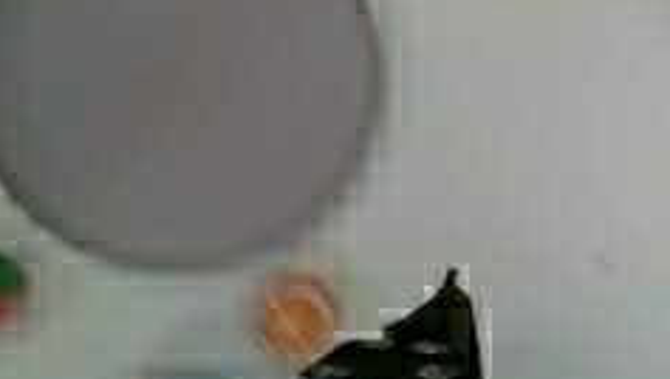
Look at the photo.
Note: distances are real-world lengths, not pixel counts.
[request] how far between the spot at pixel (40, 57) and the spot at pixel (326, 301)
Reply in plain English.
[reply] The 3D distance between the spot at pixel (40, 57) and the spot at pixel (326, 301) comes to 226 millimeters.
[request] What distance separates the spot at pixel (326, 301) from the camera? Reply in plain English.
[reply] Relative to the camera, the spot at pixel (326, 301) sits at a depth of 549 millimeters.
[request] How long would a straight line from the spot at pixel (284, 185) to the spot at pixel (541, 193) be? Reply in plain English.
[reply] The actual distance between the spot at pixel (284, 185) and the spot at pixel (541, 193) is close to 161 millimeters.
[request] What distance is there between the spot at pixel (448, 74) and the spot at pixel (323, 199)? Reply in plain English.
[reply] The actual distance between the spot at pixel (448, 74) and the spot at pixel (323, 199) is close to 111 millimeters.
